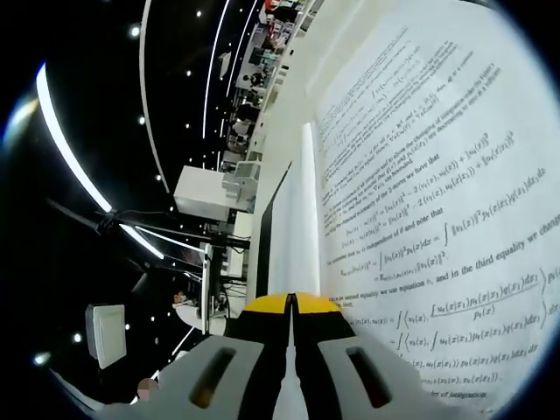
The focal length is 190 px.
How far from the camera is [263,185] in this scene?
1.746ft

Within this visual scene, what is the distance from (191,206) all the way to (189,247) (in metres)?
4.465

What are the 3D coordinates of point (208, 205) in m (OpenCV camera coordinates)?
(-1.906, -0.210, 4.181)

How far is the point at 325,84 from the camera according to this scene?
0.623ft

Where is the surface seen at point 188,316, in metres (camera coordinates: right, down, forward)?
(-1.232, 1.274, 1.800)

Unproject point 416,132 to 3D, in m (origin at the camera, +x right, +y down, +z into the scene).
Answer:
(0.052, -0.033, 0.056)

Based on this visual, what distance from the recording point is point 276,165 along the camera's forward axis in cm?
38.5

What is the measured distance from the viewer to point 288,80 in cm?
54.4

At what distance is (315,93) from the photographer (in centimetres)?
22.4

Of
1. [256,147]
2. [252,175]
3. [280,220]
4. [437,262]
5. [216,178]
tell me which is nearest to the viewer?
[437,262]

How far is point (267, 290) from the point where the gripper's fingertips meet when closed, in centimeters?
16.0

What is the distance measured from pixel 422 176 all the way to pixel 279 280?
189 millimetres

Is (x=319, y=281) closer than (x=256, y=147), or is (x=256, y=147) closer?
(x=319, y=281)

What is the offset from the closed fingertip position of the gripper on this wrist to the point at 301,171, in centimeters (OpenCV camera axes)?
(1.0, -10.5, 5.8)

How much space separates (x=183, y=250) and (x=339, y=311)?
1.822 feet

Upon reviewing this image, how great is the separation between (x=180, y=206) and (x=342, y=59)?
5.141 m

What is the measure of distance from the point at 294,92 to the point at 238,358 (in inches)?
19.01

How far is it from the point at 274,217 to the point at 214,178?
4548mm

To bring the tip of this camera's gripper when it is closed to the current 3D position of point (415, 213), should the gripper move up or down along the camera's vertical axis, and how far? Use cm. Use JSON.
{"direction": "up", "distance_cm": 6.2}

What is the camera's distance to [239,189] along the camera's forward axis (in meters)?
3.746

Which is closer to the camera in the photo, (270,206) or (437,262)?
(437,262)

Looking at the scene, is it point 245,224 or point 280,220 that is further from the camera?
point 245,224

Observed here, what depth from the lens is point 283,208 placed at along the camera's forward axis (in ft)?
0.815

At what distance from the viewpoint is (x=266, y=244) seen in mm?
337

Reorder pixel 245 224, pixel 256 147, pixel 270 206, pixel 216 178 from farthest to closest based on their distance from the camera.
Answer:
pixel 216 178 > pixel 256 147 > pixel 245 224 > pixel 270 206

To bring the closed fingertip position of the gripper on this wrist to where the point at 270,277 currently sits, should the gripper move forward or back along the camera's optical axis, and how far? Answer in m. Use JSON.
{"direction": "forward", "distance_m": 0.132}

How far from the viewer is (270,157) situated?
51.3 cm
